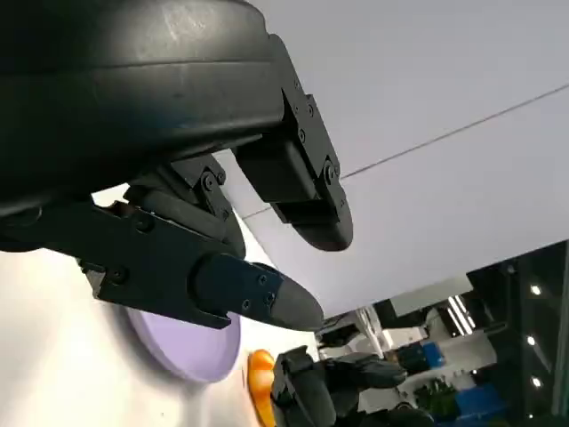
### Which of these two is further from the camera: point (x=40, y=405), the plate at pixel (x=191, y=342)? Tell me briefly.
The plate at pixel (x=191, y=342) is further away.

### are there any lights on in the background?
yes, there are some bright lights glowing at the lower right.

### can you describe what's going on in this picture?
black robot fingers reach in from the left over a white surface, with a purple plate and an orange item below them. another black robotic hand shows at the bottom, and a big pale panel fills much of the upper right. the background at the lower right is a dark, cluttered indoor space with bright lights.

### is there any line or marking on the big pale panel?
yeah, a thin dark seam runs diagonally across it.

